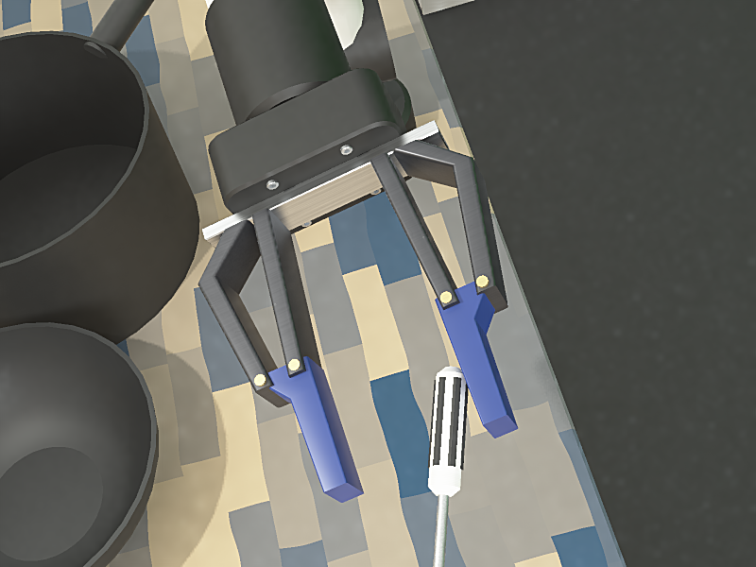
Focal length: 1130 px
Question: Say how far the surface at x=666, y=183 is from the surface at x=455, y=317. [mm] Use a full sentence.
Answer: The direct distance between the surface at x=666, y=183 and the surface at x=455, y=317 works out to 1183 millimeters.

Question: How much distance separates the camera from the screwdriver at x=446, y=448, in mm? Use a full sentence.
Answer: The screwdriver at x=446, y=448 lies at roughly 415 millimeters from the camera.

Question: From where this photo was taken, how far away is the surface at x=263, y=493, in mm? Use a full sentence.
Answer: Seen from the camera, the surface at x=263, y=493 lies at a depth of 674 millimeters.

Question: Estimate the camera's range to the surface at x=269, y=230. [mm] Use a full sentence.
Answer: From the look of it, the surface at x=269, y=230 is 465 millimeters from the camera.

